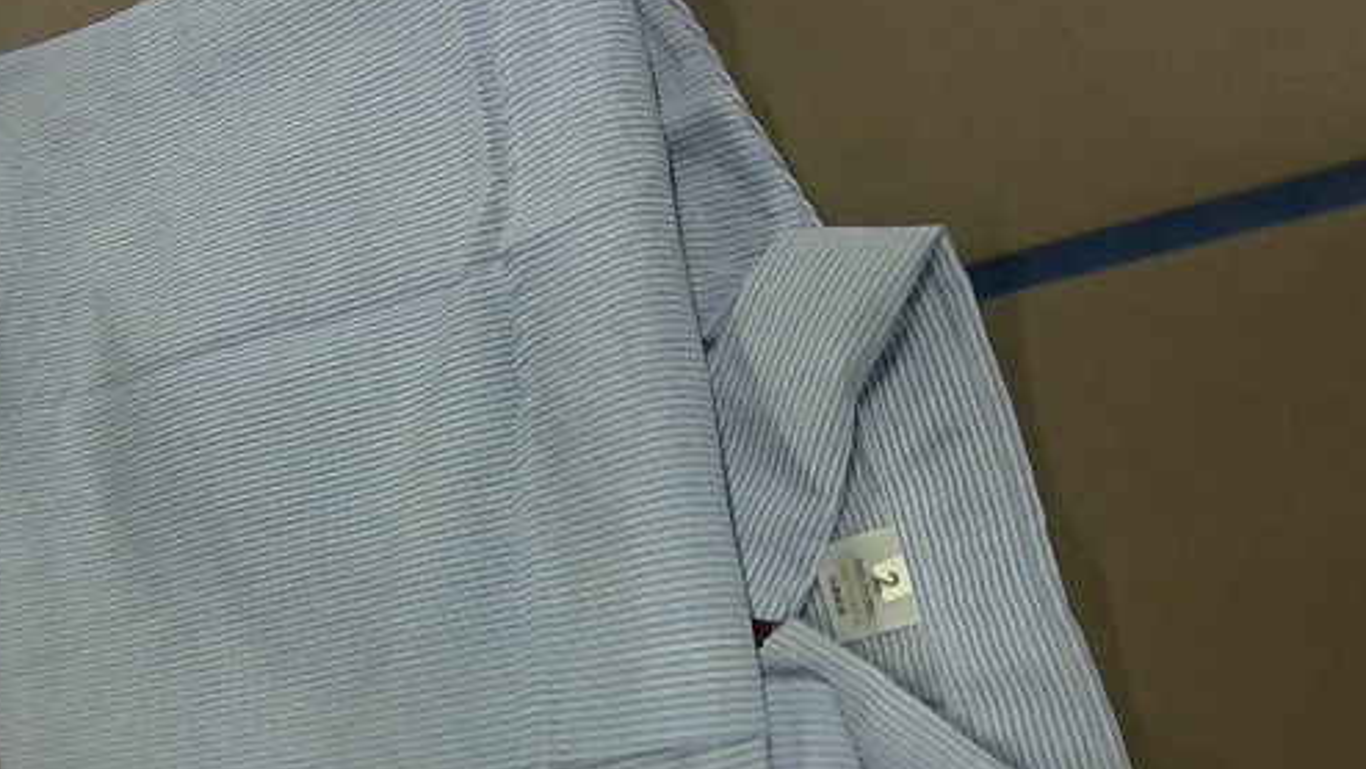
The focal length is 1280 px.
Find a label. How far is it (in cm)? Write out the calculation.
Position in the image: (864, 571)
Edge pixels: (852, 538), (879, 632)
Apparent size = sqrt((879 - 852)**2 + (632 - 538)**2) = 98 px
Real size ~ 2.4 cm
Depth = focal length * real size / apparent size = 1280 * 2.4 / 98 = 31.3 cm
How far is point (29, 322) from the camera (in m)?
0.470
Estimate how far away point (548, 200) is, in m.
0.370
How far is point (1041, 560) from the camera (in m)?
0.306
